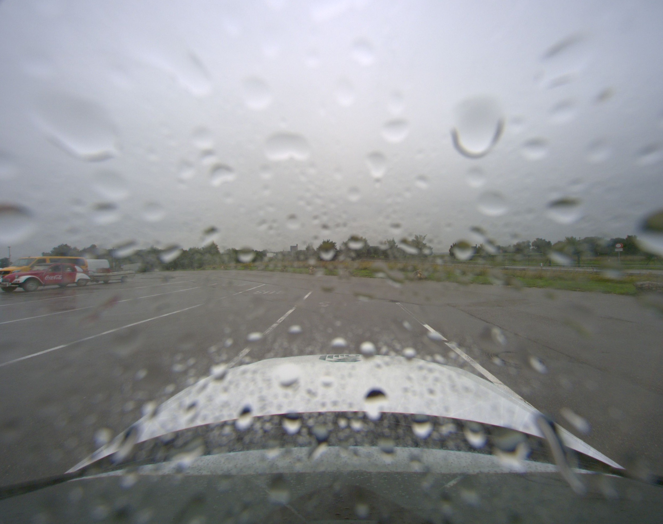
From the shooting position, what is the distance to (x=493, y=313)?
670 centimetres

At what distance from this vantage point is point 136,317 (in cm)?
690

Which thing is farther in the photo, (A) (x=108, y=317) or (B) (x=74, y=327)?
(A) (x=108, y=317)

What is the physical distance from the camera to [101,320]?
6.61 m

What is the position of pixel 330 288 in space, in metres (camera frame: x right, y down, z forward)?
(-0.29, 1.50, 13.58)

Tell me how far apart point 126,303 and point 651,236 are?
327 ft

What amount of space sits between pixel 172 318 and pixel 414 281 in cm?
1225

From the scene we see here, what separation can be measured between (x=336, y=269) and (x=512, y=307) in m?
18.6

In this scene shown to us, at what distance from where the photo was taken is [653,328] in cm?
488

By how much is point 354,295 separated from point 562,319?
6.74 metres

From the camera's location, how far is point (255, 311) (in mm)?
7872

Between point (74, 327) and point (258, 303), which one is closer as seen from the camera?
point (74, 327)

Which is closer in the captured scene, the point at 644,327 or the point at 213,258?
the point at 644,327

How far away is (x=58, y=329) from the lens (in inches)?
229

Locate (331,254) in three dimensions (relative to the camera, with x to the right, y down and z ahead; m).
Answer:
(-1.38, -1.69, 75.64)

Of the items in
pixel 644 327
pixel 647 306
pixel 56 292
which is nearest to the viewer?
pixel 644 327

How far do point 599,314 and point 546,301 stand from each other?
178 cm

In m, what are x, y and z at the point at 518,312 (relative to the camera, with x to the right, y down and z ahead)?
(4.91, 1.38, 6.69)

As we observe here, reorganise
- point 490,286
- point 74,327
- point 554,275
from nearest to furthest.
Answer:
point 74,327 < point 490,286 < point 554,275

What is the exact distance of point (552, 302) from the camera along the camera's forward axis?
7693 millimetres

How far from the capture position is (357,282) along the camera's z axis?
606 inches

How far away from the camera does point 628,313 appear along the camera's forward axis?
606 centimetres

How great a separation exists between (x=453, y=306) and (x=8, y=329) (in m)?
11.5
